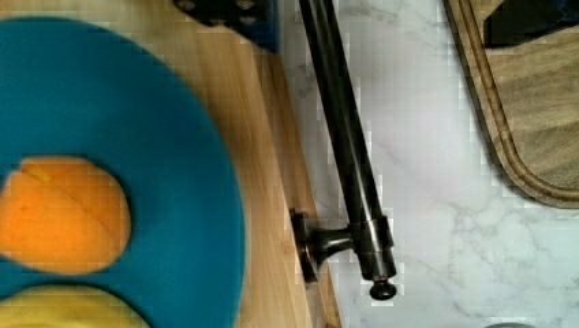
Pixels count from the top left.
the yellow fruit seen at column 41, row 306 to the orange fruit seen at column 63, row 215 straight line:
2.1 inches
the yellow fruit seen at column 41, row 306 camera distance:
7.9 inches
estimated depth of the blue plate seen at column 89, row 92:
9.1 inches
